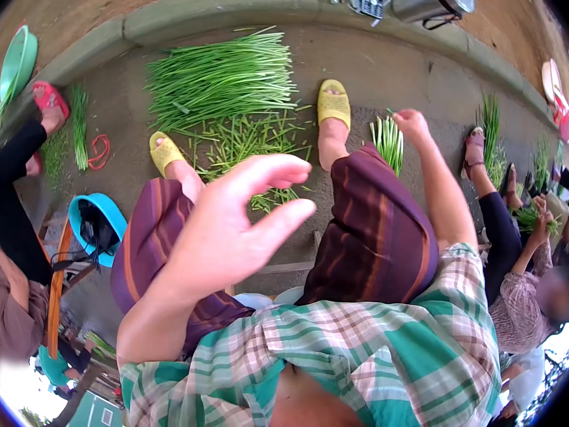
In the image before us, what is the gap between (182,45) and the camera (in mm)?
439

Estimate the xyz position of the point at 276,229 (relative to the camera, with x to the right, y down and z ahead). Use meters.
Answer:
(-0.006, 0.012, 0.168)

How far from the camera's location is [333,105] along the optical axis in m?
0.533

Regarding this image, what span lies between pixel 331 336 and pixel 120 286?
272mm

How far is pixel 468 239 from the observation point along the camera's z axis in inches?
9.64

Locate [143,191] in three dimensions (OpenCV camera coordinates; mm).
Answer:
(-261, -38, 344)

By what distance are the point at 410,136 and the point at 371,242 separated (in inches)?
11.37

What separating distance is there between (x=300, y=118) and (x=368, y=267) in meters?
0.474

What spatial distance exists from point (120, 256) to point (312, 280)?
1.071 ft

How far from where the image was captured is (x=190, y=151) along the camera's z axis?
23.64 inches

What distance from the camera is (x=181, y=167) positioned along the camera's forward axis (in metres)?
0.568

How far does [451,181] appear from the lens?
308 millimetres

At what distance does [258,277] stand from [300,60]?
778 mm

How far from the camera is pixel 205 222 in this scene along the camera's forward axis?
14.7cm

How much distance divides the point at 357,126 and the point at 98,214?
987mm

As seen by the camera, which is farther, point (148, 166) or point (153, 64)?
point (148, 166)

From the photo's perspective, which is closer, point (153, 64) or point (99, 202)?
point (153, 64)

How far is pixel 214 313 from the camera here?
0.324 meters

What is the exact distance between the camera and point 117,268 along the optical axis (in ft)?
0.749

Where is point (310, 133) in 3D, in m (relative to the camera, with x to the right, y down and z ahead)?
(0.076, -0.231, 0.605)
